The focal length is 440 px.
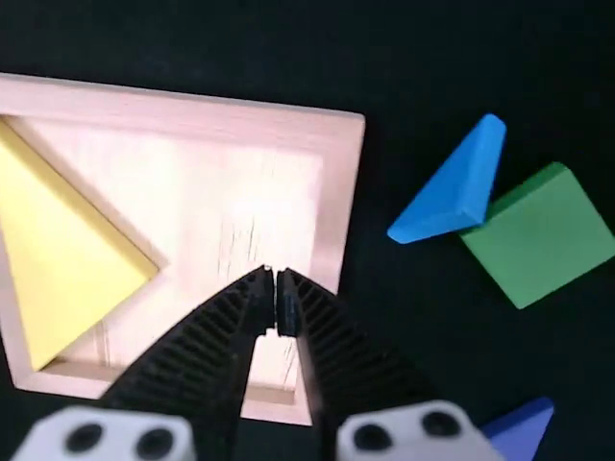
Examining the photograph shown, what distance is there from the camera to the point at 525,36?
0.121 metres

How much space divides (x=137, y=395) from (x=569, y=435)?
181mm

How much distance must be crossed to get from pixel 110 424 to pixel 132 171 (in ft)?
0.296

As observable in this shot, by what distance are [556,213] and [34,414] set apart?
22.5cm

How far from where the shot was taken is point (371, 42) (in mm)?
124

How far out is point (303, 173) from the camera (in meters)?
0.141

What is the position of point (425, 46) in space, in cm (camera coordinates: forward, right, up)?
(12.3, 3.5, 5.0)

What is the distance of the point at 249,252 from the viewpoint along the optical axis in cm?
15.5

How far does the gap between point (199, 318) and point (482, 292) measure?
101 millimetres

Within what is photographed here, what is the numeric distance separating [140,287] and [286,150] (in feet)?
0.246

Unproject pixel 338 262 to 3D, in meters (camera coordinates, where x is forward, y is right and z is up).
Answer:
(0.151, 0.013, -0.013)

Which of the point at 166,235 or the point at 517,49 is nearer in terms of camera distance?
the point at 517,49

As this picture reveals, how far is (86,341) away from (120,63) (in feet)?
0.362

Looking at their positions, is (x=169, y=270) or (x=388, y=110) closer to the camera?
(x=388, y=110)

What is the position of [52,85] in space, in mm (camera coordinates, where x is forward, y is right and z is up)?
(133, -76, 42)

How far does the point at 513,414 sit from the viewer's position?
176 millimetres

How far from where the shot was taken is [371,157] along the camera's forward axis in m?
0.138

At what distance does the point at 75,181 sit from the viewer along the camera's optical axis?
14.8cm

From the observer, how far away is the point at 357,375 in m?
0.088

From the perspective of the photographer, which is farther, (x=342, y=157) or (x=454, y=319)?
(x=454, y=319)

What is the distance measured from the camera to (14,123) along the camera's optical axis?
0.141m
